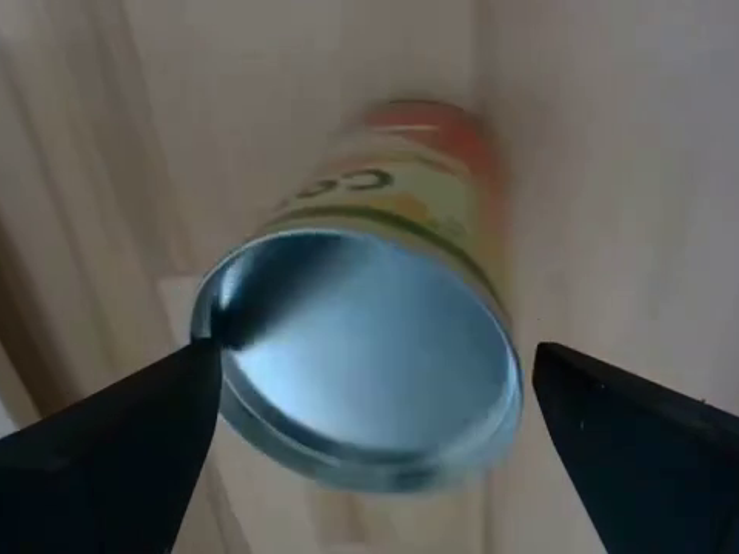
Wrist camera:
Query: which is nearer, the spot at pixel 357,199 or the spot at pixel 499,528
Result: the spot at pixel 357,199
Query: the depth at the spot at pixel 545,250?
Result: 19.5 centimeters
Query: i need the depth for the spot at pixel 417,471
Result: 11.4 centimeters
Query: Along the viewing direction, how far away is the spot at pixel 562,133?
Result: 17.6 centimeters
